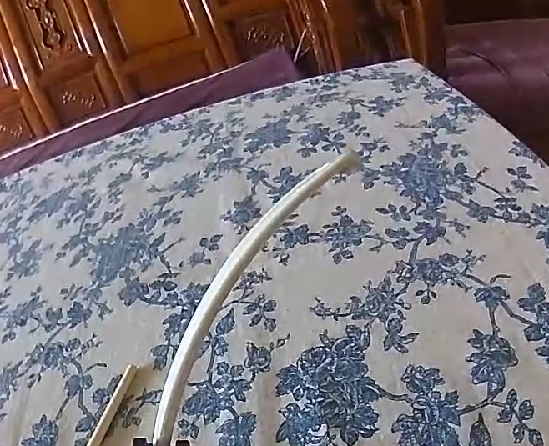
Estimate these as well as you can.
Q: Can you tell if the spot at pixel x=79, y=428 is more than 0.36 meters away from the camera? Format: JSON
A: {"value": false}
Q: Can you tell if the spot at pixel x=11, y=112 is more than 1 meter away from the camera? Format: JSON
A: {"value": true}
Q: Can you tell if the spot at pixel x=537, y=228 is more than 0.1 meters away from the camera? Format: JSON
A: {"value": true}
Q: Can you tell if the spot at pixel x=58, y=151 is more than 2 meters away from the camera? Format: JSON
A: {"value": false}
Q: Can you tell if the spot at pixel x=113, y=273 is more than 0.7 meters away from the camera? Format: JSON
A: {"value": false}
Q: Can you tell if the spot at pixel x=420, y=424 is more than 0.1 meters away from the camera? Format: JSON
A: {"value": true}
